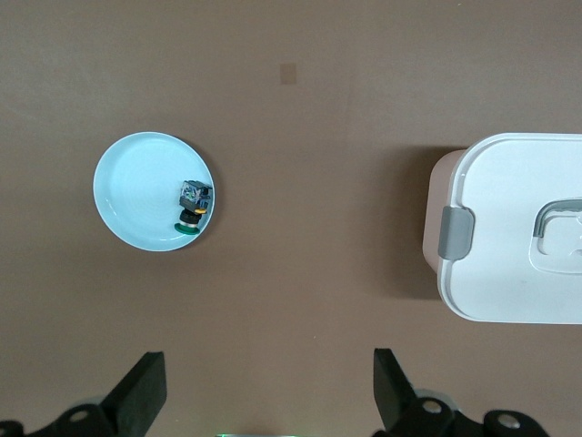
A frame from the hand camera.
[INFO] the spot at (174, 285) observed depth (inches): 23.2
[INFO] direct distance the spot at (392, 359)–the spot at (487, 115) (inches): 20.5
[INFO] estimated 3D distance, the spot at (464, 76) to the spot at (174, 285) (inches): 22.1
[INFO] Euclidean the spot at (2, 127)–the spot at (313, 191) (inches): 19.0
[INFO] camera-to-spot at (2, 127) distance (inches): 20.8
